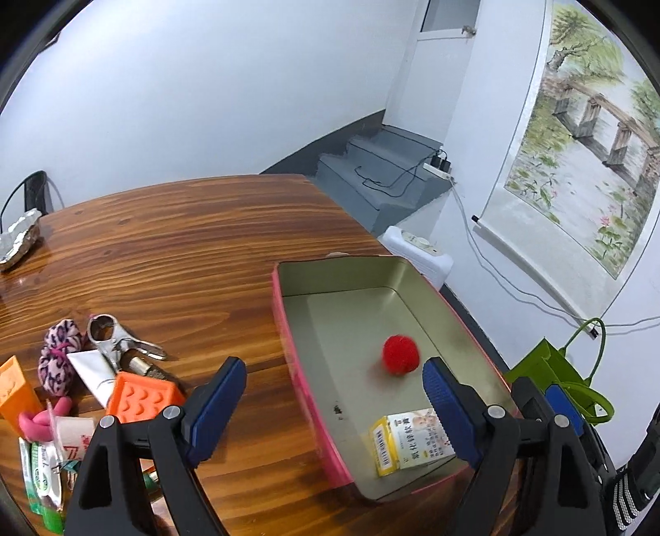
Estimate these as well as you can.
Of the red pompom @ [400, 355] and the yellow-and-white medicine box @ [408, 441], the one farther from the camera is the red pompom.
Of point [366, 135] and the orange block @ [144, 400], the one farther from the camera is point [366, 135].
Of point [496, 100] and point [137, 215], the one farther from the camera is point [496, 100].
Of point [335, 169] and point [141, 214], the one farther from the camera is point [335, 169].
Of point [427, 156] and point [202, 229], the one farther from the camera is point [427, 156].
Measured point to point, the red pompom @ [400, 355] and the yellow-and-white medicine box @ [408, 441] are 0.097 m apart.
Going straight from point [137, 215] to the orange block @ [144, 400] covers 0.439 m.
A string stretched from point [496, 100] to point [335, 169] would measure 1.118 m.
